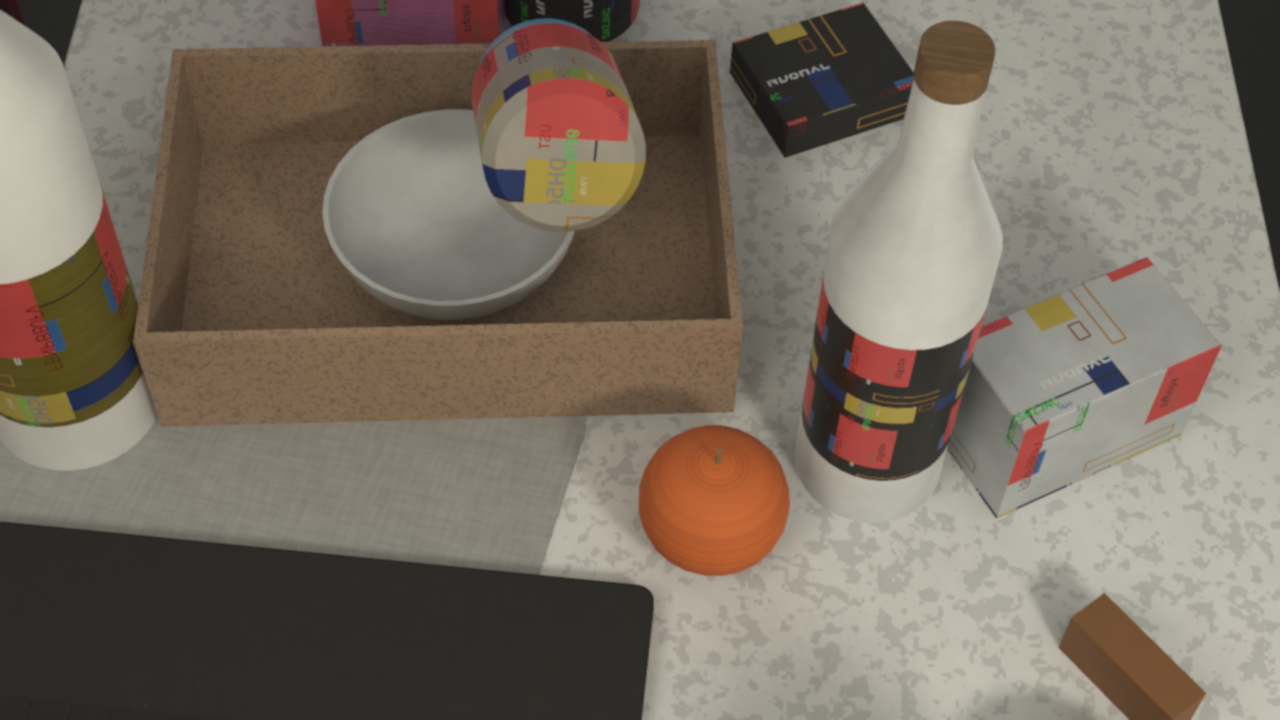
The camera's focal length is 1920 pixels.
The straight-line distance between the bowl at (432,223) and the jar at (556,127) is 0.171 meters.
From the viewpoint of this photo, the bowl at (432,223) is 1.078 meters away.
The distance from the camera to point (1274,36) minus the distance to the box at (1079,385) comes out to 1.298 meters.
The z-distance from the camera to the jar at (556,127) is 0.930 meters.
Point (487,34) and the box at (1079,385) are 0.417 meters apart.
The distance from the camera to point (974,236) is 0.822 meters.
Measured from the camera, point (1042,358) is 0.942 meters away.
